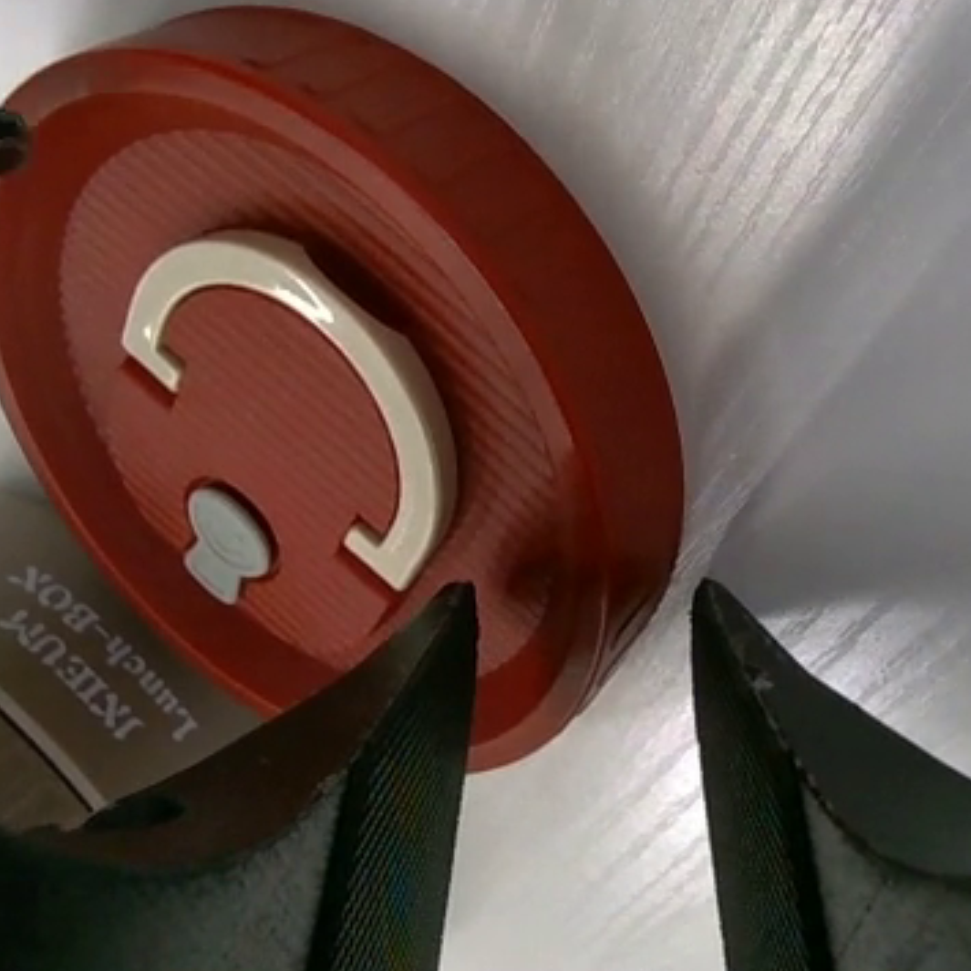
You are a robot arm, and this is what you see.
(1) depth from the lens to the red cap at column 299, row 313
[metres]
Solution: About 0.134 metres from the camera.
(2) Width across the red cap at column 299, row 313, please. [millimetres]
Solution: Around 100 millimetres, I'd say.
